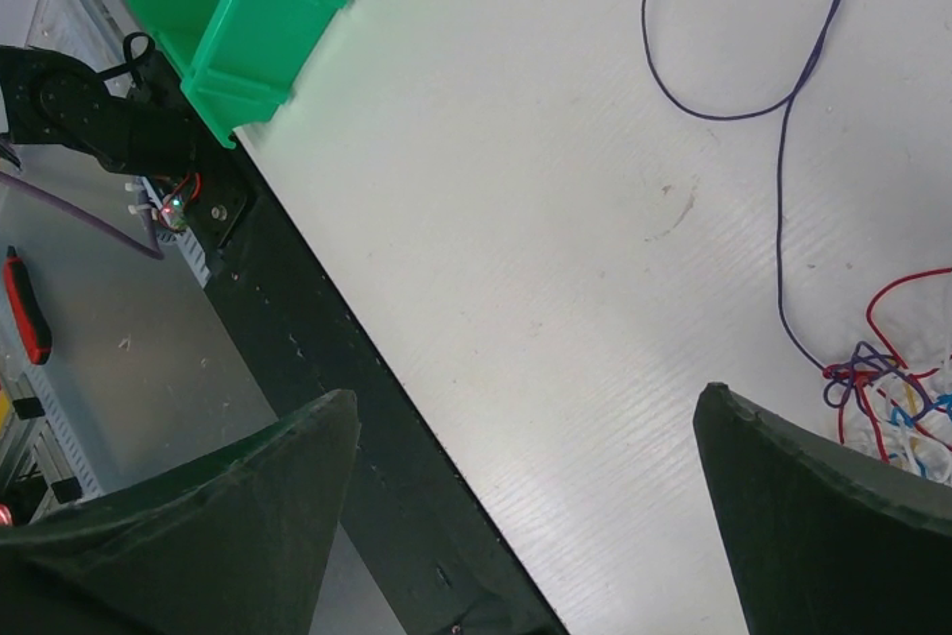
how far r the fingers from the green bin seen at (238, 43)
roughly 14.9 inches
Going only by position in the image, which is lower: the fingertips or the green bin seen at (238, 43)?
the fingertips
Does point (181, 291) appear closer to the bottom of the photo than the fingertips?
no
